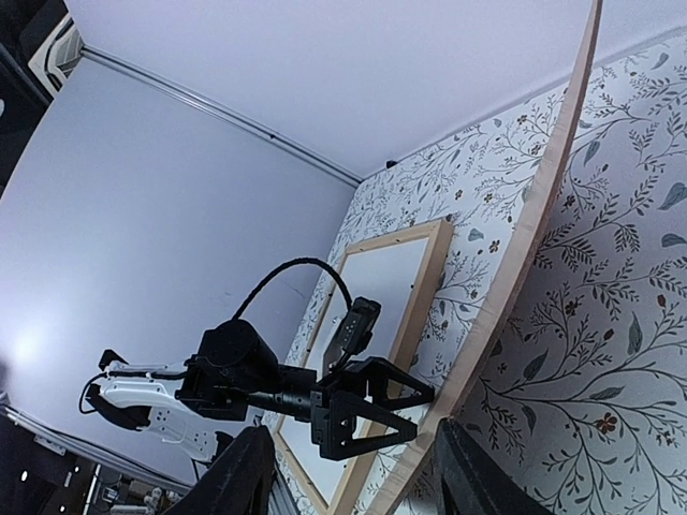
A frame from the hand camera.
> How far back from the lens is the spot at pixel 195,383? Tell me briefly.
Somewhere near 400 millimetres.
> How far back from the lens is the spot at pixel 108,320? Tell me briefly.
Somewhere near 800 millimetres.
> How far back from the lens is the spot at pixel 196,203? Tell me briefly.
Somewhere near 904 millimetres.
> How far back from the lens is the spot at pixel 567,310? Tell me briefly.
Somewhere near 273 millimetres.
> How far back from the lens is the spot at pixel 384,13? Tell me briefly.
Somewhere near 437 millimetres.
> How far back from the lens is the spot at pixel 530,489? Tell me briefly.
Somewhere near 221 millimetres.
